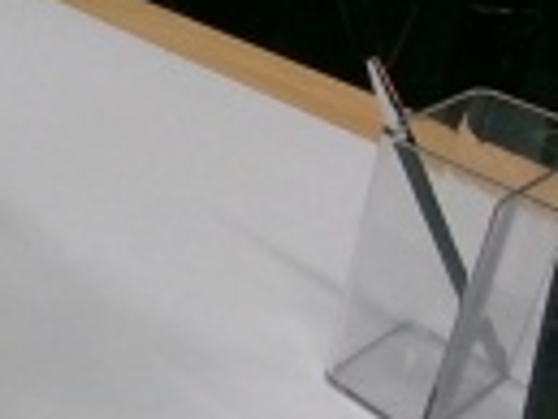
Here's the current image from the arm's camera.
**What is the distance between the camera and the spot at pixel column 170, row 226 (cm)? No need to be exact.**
43 cm.

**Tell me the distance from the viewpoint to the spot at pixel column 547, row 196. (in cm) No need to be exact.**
32 cm.

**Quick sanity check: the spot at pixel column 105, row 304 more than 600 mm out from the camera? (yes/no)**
No.

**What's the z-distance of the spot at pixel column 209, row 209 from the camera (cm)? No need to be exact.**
45 cm.

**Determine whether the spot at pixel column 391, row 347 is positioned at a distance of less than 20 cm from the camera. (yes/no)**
No.

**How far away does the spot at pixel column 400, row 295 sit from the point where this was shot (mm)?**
318 mm.

